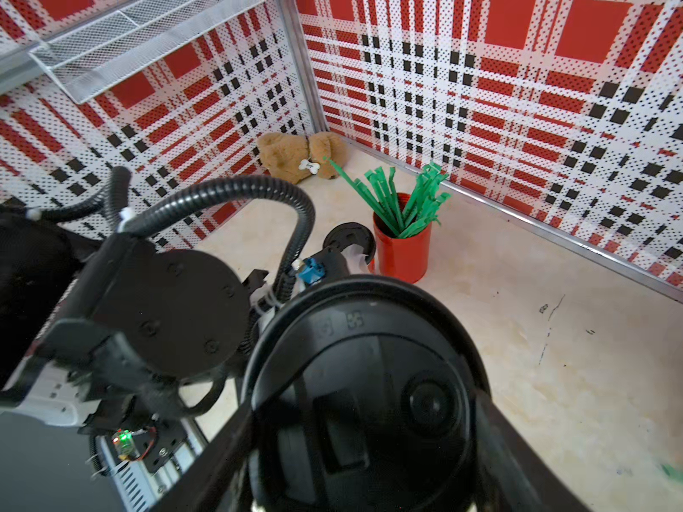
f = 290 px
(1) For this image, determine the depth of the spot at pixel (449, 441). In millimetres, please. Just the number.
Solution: 77
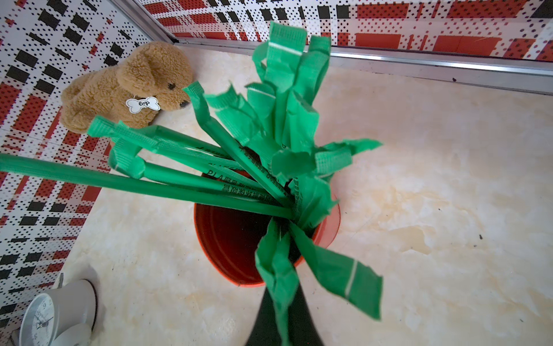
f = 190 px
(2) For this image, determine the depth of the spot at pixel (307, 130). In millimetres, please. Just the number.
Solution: 80
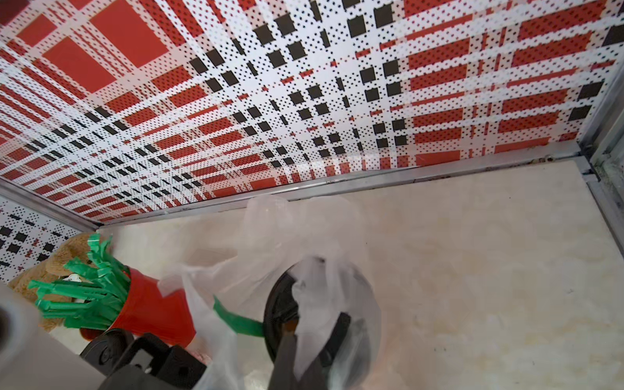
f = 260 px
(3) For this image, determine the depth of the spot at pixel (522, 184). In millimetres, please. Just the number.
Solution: 403
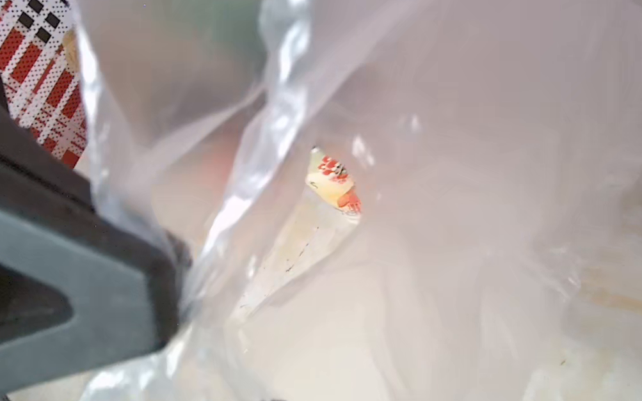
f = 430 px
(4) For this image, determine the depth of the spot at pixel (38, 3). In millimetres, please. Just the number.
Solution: 668
